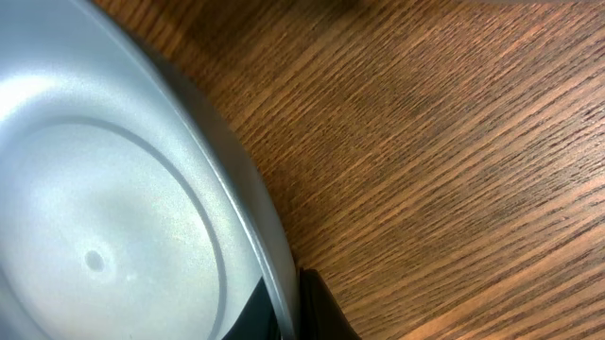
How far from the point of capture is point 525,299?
9.0 centimetres

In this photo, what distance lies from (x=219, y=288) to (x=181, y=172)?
4.4 centimetres

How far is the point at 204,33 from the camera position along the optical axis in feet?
0.313

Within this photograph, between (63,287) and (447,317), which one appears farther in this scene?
(63,287)

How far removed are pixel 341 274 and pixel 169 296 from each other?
6.7 centimetres

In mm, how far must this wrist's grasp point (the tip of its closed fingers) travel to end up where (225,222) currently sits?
31

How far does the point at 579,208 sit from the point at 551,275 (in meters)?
0.021

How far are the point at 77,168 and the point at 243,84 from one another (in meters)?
0.074

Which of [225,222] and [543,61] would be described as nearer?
[543,61]

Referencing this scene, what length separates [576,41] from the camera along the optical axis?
74mm

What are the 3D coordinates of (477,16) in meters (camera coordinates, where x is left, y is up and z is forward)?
(-0.046, 0.039, 0.078)

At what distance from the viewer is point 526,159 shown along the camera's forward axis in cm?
8.2

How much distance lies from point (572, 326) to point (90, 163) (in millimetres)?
166

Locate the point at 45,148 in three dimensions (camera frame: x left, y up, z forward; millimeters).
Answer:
(98, 8, 118)

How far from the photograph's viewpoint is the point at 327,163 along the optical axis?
9.5cm

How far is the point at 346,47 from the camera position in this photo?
87 mm

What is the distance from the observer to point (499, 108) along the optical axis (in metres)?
0.081

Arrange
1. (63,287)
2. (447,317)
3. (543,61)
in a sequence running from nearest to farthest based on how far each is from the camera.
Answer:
(543,61), (447,317), (63,287)

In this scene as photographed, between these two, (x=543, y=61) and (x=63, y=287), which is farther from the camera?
(x=63, y=287)

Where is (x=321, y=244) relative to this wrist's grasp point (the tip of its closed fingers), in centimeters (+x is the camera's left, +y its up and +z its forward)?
(-0.7, 1.0, 0.6)

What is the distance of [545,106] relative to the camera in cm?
7.8

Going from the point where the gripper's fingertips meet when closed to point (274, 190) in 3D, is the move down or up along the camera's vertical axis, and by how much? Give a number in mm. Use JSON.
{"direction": "up", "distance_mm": 28}

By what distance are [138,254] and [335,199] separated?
3.11 inches

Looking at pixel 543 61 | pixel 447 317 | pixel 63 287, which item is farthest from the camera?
pixel 63 287

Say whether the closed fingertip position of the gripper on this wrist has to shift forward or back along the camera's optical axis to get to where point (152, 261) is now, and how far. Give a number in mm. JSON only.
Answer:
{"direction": "forward", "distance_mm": 21}

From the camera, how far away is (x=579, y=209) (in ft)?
0.267

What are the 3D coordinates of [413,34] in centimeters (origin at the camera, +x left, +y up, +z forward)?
(-3.1, 3.6, 8.2)
